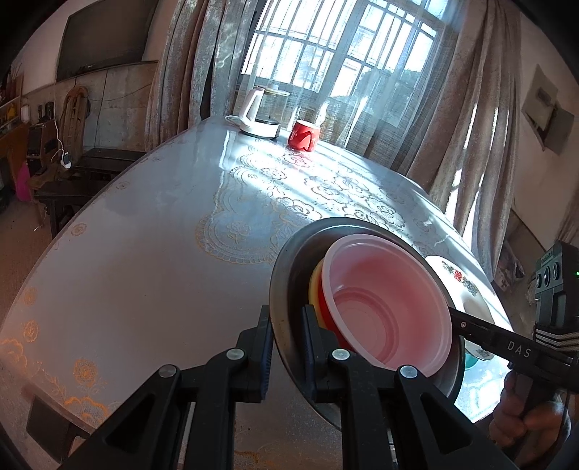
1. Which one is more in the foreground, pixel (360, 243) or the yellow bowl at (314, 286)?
That's the yellow bowl at (314, 286).
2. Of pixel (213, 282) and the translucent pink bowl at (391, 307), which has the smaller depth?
That would be the translucent pink bowl at (391, 307).
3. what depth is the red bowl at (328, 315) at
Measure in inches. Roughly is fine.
4in.
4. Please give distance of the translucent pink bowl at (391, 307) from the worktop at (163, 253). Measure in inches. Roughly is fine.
Roughly 10in in a straight line.
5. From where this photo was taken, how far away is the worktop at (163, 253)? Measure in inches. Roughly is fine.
The camera is 9in from the worktop at (163, 253).
